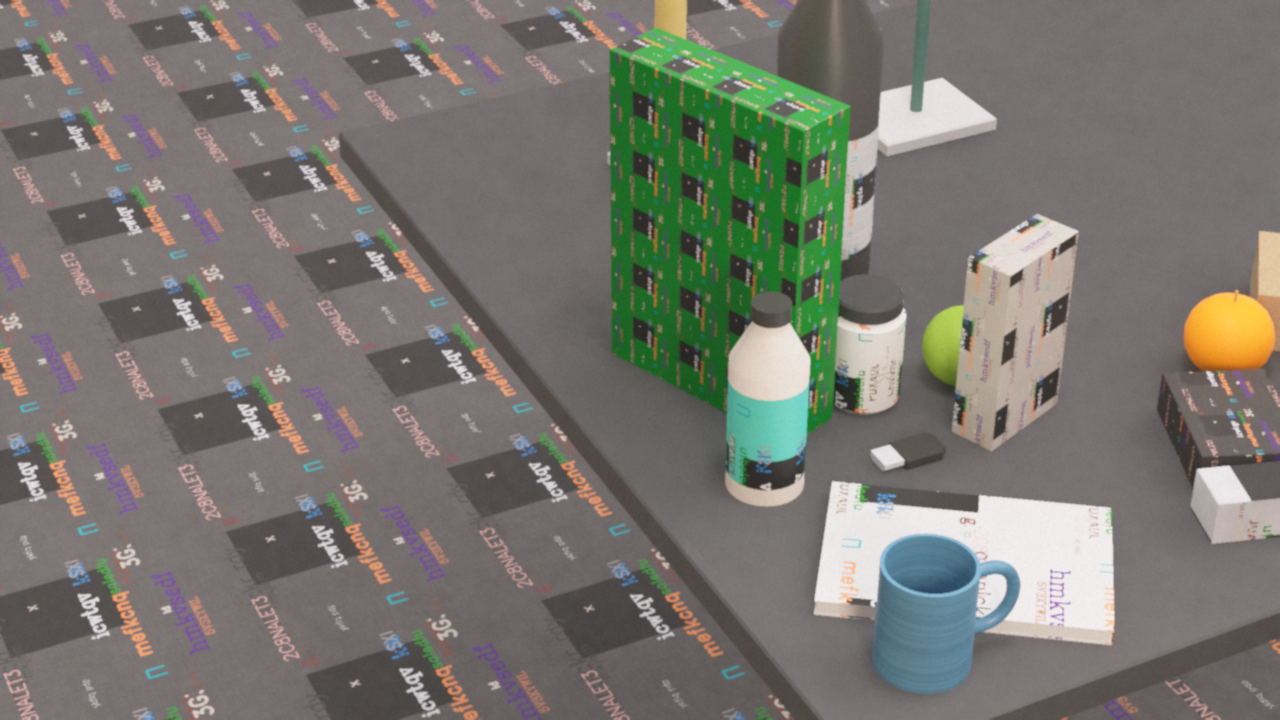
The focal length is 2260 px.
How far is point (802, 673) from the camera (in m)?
1.56
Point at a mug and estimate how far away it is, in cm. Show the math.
Pixel: (933, 624)
Edge pixels: (899, 687), (964, 544)
Apparent span = sqrt((964 - 899)**2 + (687 - 544)**2) = 157 px
Physical span ~ 10.7 cm
Depth = focal length * physical span / apparent span = 2260 * 10.7 / 157 = 154.0 cm
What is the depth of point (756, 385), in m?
1.66
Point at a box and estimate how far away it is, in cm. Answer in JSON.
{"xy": [1220, 418], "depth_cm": 175.2}
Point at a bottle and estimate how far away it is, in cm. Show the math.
Pixel: (767, 406)
Edge pixels: (728, 397), (807, 400)
Apparent span = sqrt((807 - 728)**2 + (400 - 397)**2) = 79 px
Physical span ~ 5.9 cm
Depth = focal length * physical span / apparent span = 2260 * 5.9 / 79 = 168.8 cm
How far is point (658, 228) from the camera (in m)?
1.78
